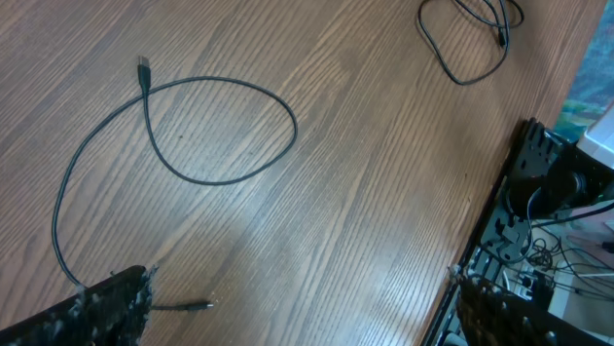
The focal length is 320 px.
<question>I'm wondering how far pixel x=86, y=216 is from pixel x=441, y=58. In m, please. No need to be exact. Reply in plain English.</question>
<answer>Taking depth into account, pixel x=441, y=58 and pixel x=86, y=216 are 0.56m apart.</answer>
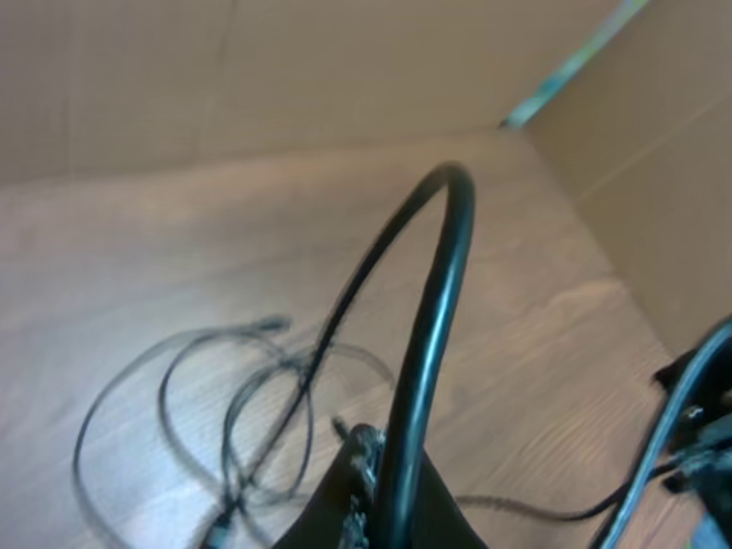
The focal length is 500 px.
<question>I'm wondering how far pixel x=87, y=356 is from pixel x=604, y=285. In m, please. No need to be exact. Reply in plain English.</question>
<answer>Taking depth into account, pixel x=604, y=285 and pixel x=87, y=356 are 0.88m apart.</answer>
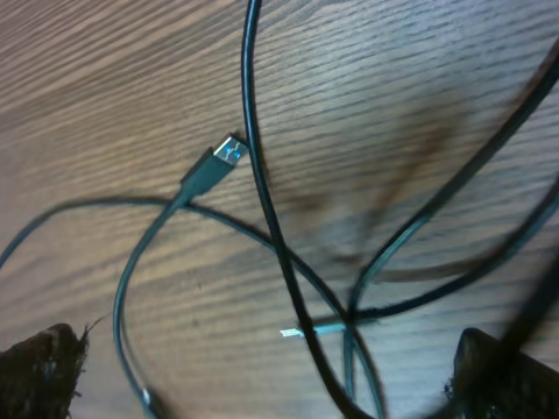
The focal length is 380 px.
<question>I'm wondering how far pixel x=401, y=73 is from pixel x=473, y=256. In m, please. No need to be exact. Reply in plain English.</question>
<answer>Taking depth into account, pixel x=473, y=256 and pixel x=401, y=73 are 0.08m apart.</answer>
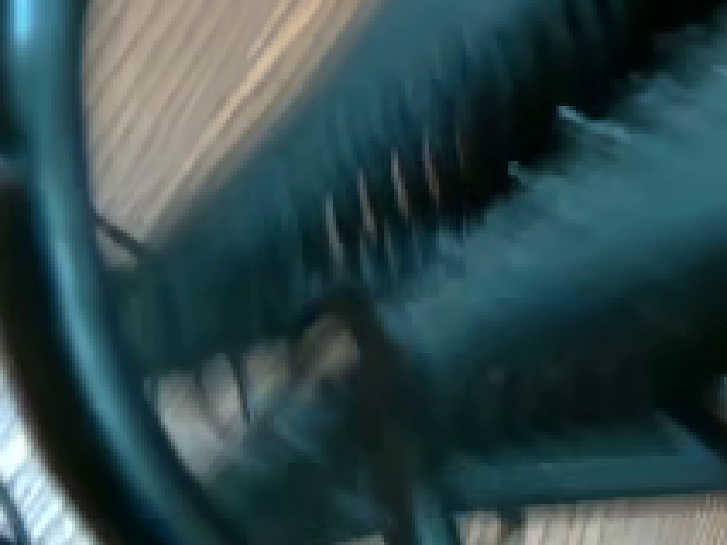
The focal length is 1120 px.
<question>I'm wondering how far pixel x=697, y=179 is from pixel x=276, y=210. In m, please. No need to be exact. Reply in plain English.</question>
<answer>Taking depth into account, pixel x=276, y=210 and pixel x=697, y=179 are 0.04m apart.</answer>
